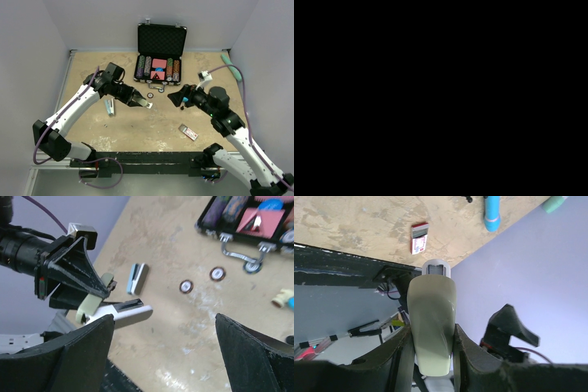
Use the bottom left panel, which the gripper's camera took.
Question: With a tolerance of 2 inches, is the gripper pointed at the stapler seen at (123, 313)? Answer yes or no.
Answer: No

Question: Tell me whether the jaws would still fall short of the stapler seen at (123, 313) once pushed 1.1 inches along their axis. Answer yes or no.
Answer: Yes

